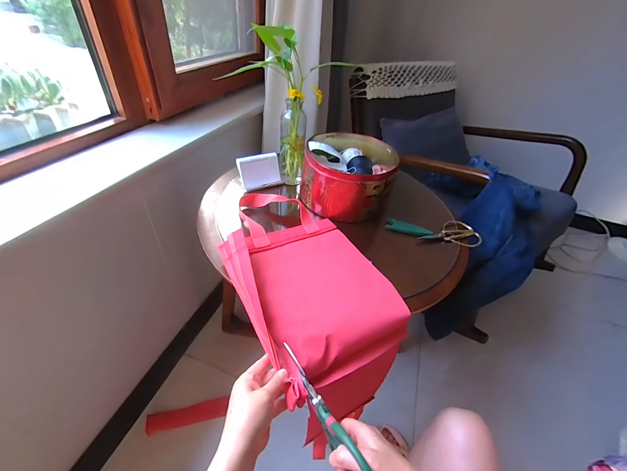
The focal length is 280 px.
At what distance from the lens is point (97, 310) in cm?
69.9

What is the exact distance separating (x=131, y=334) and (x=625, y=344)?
183.1 cm

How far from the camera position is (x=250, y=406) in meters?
0.32

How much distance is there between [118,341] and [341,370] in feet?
2.24

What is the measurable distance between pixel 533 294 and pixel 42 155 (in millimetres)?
1732

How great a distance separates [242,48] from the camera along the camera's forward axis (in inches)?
42.22

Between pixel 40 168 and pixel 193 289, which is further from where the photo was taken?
pixel 193 289

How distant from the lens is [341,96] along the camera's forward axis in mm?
1024

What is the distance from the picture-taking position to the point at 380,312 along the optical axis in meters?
0.45

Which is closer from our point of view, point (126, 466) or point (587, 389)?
point (126, 466)

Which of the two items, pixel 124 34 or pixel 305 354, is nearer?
pixel 305 354

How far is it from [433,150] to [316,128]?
622 mm

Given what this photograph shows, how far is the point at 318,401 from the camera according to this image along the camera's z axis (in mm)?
354

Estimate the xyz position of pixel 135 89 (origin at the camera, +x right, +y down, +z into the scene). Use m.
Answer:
(-0.422, -0.346, 0.672)

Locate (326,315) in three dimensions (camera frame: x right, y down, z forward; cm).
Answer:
(2.0, 12.2, 43.2)

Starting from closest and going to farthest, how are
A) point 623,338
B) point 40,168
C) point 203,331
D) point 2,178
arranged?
1. point 2,178
2. point 40,168
3. point 203,331
4. point 623,338

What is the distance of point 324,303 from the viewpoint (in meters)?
0.45

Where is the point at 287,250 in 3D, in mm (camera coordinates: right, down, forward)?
(-47, 28, 520)

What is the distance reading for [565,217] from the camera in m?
1.14

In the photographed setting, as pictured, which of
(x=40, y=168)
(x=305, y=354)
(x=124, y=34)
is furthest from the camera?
(x=124, y=34)

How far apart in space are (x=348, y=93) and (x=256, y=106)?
1.250 feet

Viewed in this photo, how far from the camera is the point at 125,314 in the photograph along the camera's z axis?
2.545 feet

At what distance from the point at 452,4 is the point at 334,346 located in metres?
1.73
